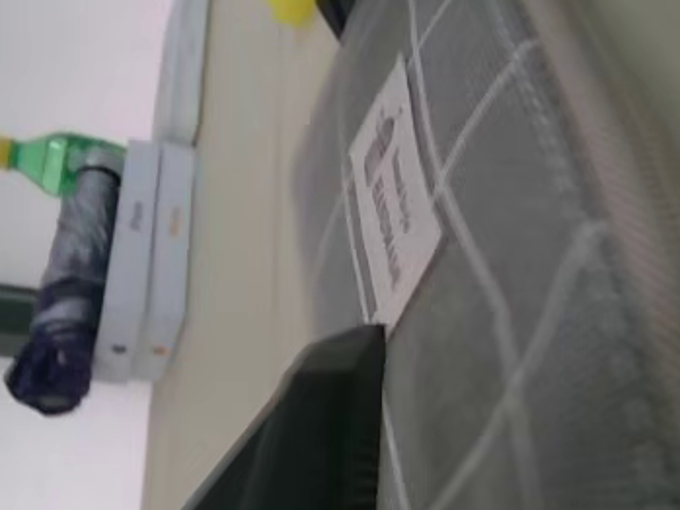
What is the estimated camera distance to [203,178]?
22.90 inches

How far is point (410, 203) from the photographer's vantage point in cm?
14.0

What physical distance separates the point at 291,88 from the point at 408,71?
0.205m

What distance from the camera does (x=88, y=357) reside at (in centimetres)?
55.5

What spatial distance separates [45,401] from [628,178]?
0.518 m

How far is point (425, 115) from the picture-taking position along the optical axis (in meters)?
0.141

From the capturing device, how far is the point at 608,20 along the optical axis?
11.2 cm

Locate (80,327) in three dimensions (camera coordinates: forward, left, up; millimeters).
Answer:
(554, 177, -51)

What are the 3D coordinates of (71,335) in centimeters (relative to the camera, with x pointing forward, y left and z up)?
(55.0, 18.2, -5.6)

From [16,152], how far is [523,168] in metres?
0.658

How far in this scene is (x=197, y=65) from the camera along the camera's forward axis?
669mm

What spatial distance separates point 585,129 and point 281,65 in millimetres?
301

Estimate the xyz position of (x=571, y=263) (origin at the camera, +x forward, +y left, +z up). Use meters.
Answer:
(0.082, -0.025, -0.001)

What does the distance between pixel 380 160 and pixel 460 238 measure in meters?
0.045

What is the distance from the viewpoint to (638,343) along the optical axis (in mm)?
73

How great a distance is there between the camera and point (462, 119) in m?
0.126

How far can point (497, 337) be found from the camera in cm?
10.2
